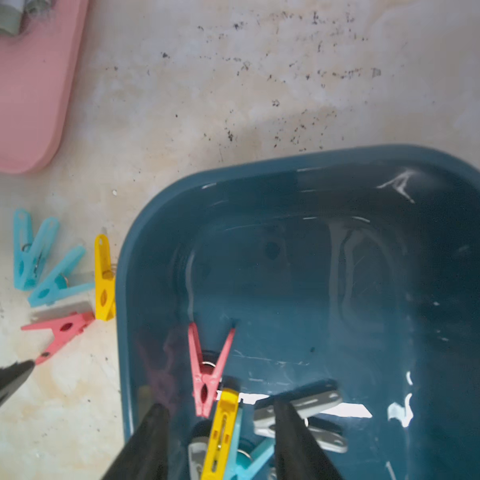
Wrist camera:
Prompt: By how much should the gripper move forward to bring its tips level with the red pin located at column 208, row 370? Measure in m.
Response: 0.066 m

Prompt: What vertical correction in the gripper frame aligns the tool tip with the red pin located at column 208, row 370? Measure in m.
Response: down: 0.062 m

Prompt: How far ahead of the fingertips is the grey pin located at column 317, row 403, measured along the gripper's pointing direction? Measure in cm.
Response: 4.9 cm

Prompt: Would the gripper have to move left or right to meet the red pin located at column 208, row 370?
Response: left

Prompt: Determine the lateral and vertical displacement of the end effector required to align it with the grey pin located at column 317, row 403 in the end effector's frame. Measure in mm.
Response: right: 57 mm, down: 68 mm

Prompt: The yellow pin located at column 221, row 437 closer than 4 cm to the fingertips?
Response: no

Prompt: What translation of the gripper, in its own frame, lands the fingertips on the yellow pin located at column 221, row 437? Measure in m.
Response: left: 0.003 m, down: 0.091 m, forward: 0.043 m

